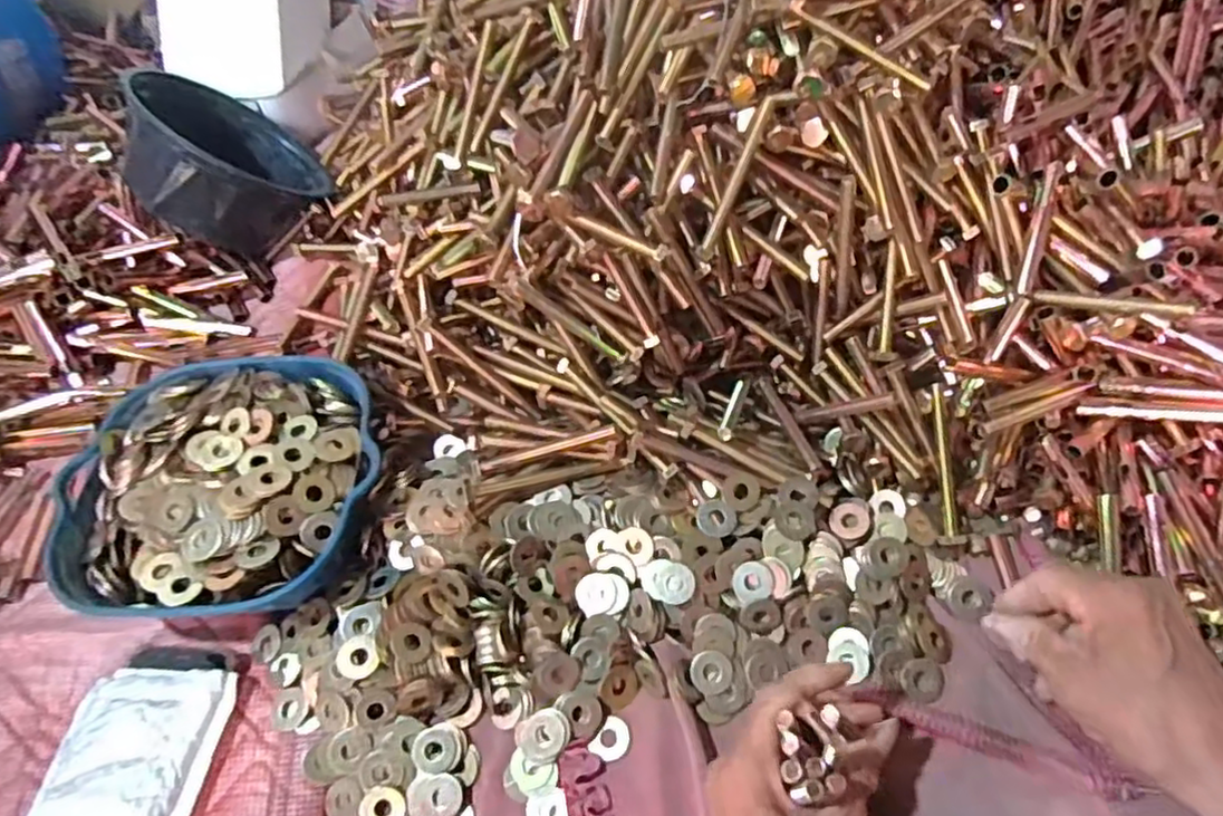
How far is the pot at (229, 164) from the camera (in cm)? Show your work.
Edges: (121, 85), (336, 192)
True size ≈ 21.6 cm
Size in pixels = √((336 - 121)² + (192 - 85)²) = 240 px
Focal length ≈ 750 px
Distance from the camera = focal length × true size / size in pixels = 750 × 21.6 / 240 = 67.5 cm
